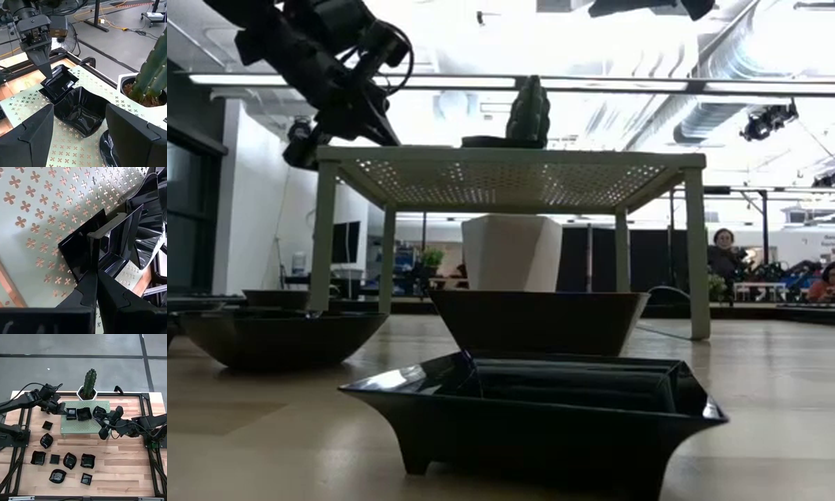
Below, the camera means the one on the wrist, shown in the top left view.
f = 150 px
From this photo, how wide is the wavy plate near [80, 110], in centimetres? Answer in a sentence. My estimate is 8.7 cm.
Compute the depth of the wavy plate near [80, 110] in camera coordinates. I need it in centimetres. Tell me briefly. 29.1 cm, roughly.
